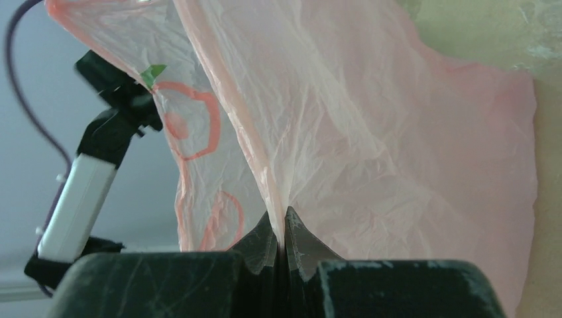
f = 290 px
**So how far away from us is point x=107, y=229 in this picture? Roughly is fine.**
Along the camera's viewing axis, point x=107, y=229 is 0.75 m out.

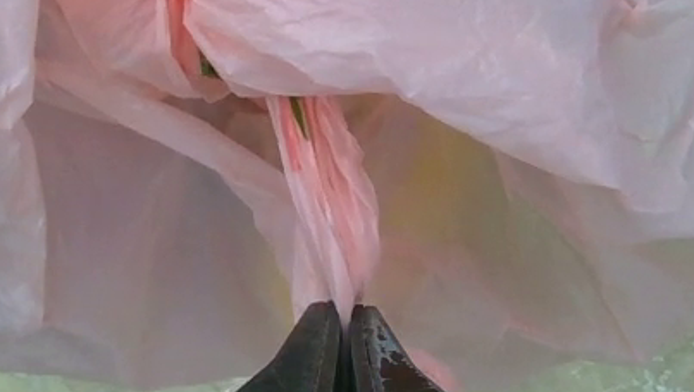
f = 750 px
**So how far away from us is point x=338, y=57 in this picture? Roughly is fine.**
Along the camera's viewing axis, point x=338, y=57 is 0.12 m out.

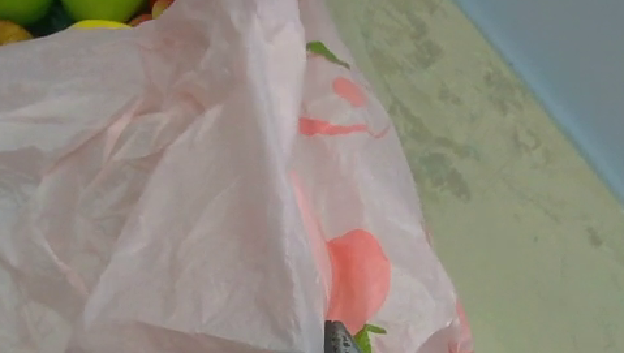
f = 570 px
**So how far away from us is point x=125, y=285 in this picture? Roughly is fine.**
Along the camera's viewing axis, point x=125, y=285 is 0.15 m out.

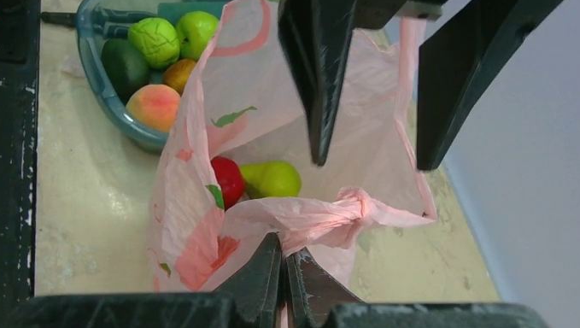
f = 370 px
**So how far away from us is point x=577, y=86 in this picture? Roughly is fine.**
Along the camera's viewing axis, point x=577, y=86 is 0.60 m out.

